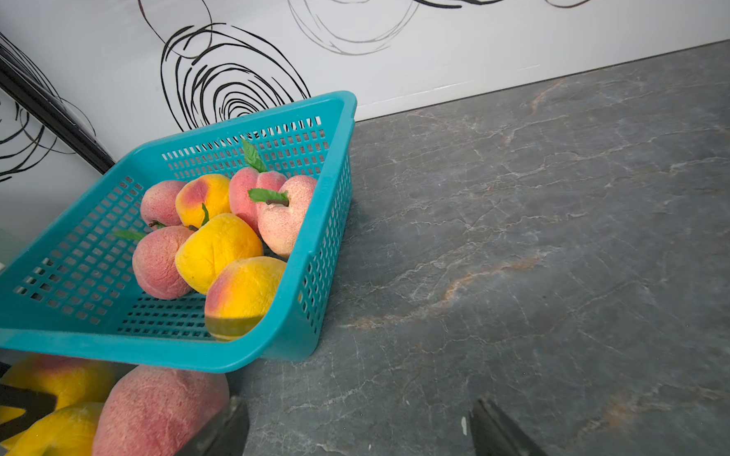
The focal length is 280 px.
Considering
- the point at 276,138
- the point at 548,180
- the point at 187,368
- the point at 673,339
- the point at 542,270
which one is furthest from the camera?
the point at 276,138

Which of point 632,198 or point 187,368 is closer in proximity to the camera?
point 187,368

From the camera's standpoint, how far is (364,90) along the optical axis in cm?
47.3

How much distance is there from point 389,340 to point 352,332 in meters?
0.033

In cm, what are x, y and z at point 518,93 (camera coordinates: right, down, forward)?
(20.9, -17.1, 37.8)

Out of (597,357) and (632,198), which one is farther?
(632,198)

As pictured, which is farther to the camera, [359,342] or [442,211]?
[442,211]

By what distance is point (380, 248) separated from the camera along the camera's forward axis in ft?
0.937

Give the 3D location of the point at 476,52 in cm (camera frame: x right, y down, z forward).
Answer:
(16.3, -24.1, 40.6)

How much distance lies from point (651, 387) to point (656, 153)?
8.04 inches

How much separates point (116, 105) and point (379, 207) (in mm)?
650

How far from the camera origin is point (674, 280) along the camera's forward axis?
0.194 m

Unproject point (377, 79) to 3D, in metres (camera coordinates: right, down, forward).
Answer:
(0.021, -0.230, 0.456)

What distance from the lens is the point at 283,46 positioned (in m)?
0.448

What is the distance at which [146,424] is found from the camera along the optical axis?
0.559 feet

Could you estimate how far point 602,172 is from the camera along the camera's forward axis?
10.35 inches

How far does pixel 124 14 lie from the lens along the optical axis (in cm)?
45.3

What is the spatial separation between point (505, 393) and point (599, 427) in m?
0.048

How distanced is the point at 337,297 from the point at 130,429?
0.161 metres

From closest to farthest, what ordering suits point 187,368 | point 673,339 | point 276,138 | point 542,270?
point 187,368
point 673,339
point 542,270
point 276,138

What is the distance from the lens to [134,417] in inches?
6.74

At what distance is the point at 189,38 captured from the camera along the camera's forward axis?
1.518 feet

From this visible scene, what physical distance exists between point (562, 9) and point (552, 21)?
0.53 inches
